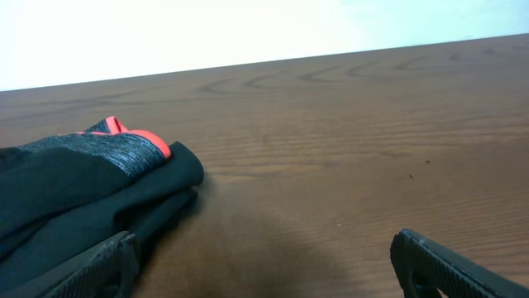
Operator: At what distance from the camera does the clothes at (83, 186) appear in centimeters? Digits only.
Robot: 19.4
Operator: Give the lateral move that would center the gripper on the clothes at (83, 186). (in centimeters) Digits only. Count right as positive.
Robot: -13.3
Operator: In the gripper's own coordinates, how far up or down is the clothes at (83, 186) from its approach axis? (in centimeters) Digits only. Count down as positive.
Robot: 3.8
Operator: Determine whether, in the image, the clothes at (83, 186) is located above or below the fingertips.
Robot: above
